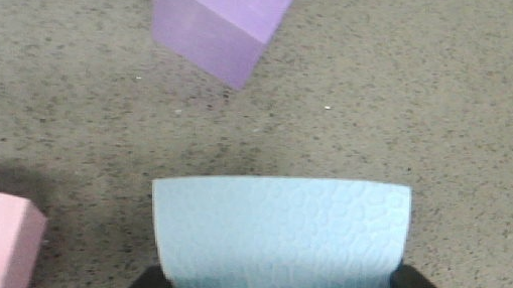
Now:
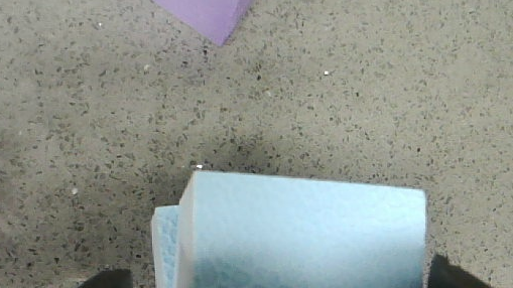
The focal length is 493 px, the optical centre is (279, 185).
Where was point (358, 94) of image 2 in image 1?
[355, 124]
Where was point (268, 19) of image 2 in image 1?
[277, 65]
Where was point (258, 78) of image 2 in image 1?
[271, 115]
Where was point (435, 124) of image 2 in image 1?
[422, 146]
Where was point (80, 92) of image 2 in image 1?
[124, 135]
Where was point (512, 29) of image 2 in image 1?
[483, 61]
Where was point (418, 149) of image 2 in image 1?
[409, 168]
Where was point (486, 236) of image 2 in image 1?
[470, 240]
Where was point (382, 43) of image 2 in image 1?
[373, 80]
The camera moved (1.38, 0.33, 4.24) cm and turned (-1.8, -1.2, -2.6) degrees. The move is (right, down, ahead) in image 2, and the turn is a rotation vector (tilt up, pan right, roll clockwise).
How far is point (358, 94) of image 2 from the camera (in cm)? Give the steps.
Match in image 1: (355, 124)
Lens distortion: small
With the camera's turn undone = (355, 124) rotated by (1.8, 1.2, 2.6) degrees = (369, 112)
Shift in y = 112 - 94 = 18 px
Pixels from centre = 112 - 185 = -73 px
Depth = (focal length * move down - pixels from centre * move ahead) / shift = (493 * 0.33 - (-73) * 4.24) / 18 = (162.69 - (-309.52)) / 18 = 472.21 / 18 = 26.2 cm
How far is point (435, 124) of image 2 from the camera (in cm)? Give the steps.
Match in image 1: (422, 146)
Lens distortion: small
With the camera's turn undone = (422, 146) rotated by (1.8, 1.2, 2.6) degrees = (436, 137)
Shift in y = 137 - 124 = 13 px
Pixels from centre = 137 - 185 = -48 px
Depth = (focal length * move down - pixels from centre * move ahead) / shift = (493 * 0.33 - (-48) * 4.24) / 13 = (162.69 - (-203.52)) / 13 = 366.21 / 13 = 28.2 cm
